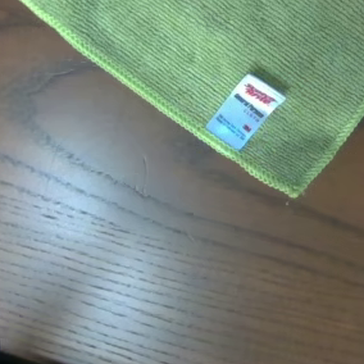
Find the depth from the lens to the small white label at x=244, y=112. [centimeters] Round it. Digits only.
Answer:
21
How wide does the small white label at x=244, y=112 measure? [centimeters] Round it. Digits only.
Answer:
2
